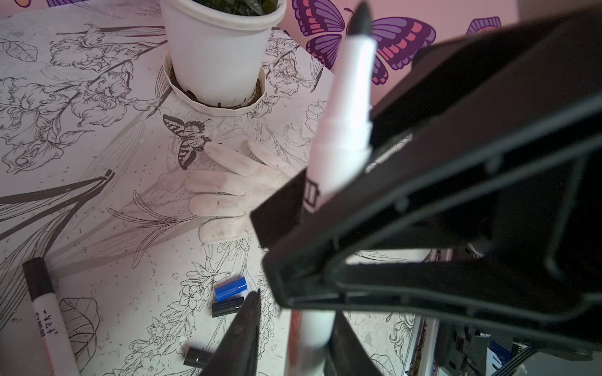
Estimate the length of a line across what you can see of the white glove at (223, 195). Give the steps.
True size ~ 15.3 cm
Edges: (198, 232), (261, 143)
Size in pixels = sqrt((261 - 198)**2 + (232 - 143)**2) = 109 px
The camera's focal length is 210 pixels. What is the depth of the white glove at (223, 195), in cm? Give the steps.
Distance from the camera = focal length * true size / size in pixels = 210 * 15.3 / 109 = 29.5 cm
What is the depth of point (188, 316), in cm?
22.1
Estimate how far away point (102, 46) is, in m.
0.32
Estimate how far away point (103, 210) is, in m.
0.23
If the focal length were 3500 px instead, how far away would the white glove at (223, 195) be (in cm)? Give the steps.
Distance from the camera = focal length * true size / size in pixels = 3500 * 15.3 / 109 = 491.3 cm
